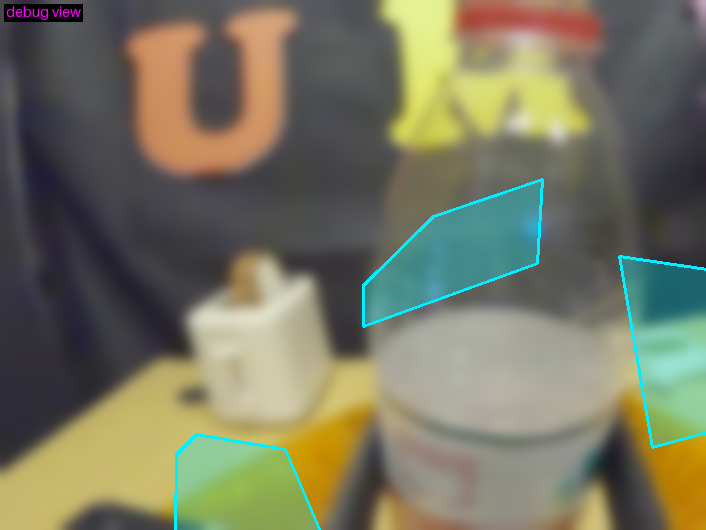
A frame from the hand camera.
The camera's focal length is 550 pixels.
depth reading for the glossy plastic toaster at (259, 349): 62.1cm
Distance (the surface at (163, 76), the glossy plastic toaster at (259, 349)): 58.4cm
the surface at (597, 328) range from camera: 9.9cm
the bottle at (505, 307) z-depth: 9.8cm
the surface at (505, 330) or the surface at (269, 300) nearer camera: the surface at (505, 330)
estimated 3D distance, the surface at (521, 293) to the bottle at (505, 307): 0.4cm
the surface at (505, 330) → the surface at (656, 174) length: 87.1cm
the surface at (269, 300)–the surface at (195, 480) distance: 27.9cm
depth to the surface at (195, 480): 53.8cm
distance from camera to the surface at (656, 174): 80.7cm
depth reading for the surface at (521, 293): 9.7cm
